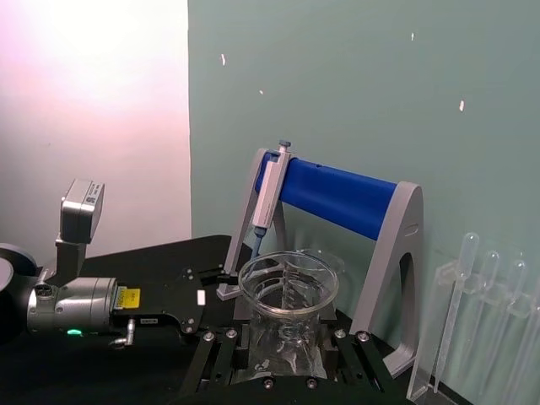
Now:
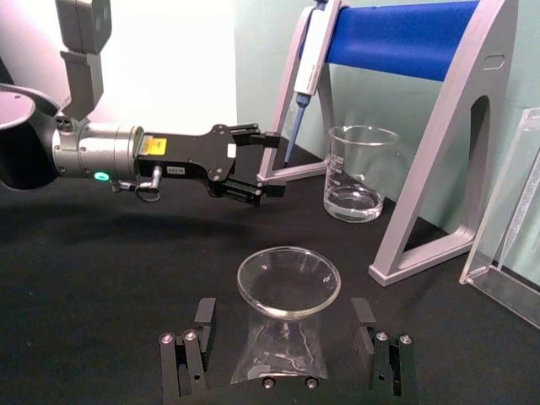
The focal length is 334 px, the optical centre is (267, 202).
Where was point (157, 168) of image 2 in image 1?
[131, 321]
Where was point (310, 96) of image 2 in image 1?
[266, 229]
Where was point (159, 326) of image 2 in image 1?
out of view
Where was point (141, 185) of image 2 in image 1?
[116, 341]
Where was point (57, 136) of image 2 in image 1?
[34, 298]
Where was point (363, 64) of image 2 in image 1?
[311, 210]
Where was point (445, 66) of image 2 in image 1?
[377, 229]
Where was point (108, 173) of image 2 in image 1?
[81, 329]
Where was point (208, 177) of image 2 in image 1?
[181, 329]
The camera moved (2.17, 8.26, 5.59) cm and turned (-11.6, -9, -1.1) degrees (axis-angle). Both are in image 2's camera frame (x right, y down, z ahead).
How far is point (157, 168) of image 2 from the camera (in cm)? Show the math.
Match in image 1: (131, 321)
Lens distortion: small
With the camera's turn undone = (131, 321) rotated by (11.6, 9, 1.1) degrees = (192, 243)
Shift in y = 243 - 168 = 75 px
Pixels from centre = 243 - 202 = 41 px
Depth = (focal length * move down - pixels from centre * move ahead) / shift = (334 * 8.26 - 41 * 5.59) / 75 = (2758.84 - 229.19) / 75 = 2529.65 / 75 = 33.7 cm
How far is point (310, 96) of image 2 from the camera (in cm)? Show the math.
Match in image 1: (266, 229)
Lens distortion: small
With the camera's turn undone = (266, 229) rotated by (11.6, 9, 1.1) degrees = (319, 161)
Shift in y = 161 - 96 = 65 px
Pixels from centre = 161 - 202 = -41 px
Depth = (focal length * move down - pixels from centre * move ahead) / shift = (334 * 8.26 - (-41) * 5.59) / 65 = (2758.84 - (-229.19)) / 65 = 2988.03 / 65 = 46.0 cm
